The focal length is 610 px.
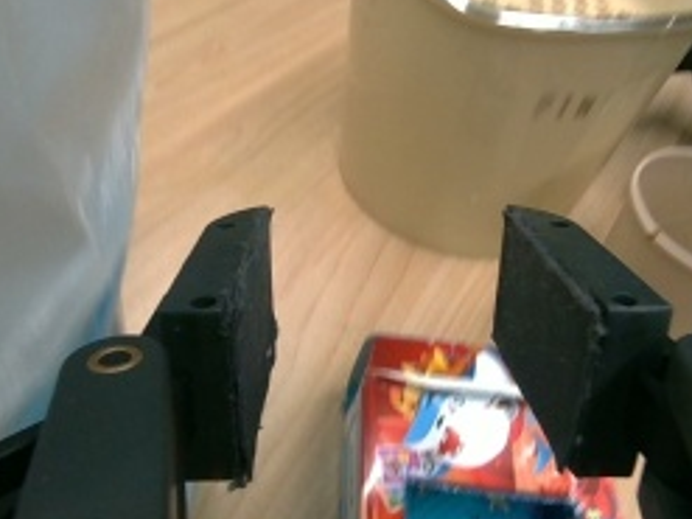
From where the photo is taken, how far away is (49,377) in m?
0.087

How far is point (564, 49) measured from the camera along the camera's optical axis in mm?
219

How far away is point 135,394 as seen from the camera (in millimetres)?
68

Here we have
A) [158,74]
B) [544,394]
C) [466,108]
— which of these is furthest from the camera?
[158,74]

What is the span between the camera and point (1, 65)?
6.7cm

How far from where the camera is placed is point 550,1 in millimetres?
289

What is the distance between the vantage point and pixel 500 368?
0.715 feet

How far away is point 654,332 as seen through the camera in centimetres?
7.9

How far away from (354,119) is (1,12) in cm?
24.4

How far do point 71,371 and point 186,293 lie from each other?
0.73 inches

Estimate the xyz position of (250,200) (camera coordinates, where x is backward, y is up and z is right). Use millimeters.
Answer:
(-320, 31, -50)

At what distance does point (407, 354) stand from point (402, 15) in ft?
0.428

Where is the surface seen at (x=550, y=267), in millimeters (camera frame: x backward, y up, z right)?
(-92, -1, 31)

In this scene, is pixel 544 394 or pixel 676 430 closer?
pixel 676 430

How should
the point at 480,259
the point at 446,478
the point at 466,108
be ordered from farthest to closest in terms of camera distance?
the point at 480,259
the point at 466,108
the point at 446,478

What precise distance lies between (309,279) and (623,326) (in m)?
0.219

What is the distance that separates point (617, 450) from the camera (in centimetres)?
8.5

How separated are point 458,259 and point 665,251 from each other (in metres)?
0.111

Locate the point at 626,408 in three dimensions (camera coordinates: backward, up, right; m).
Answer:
(-0.083, -0.020, 0.039)

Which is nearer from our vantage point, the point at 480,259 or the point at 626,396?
the point at 626,396

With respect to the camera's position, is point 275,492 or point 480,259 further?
point 480,259

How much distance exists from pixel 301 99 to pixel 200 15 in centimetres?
11.5

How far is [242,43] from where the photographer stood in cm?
41.7
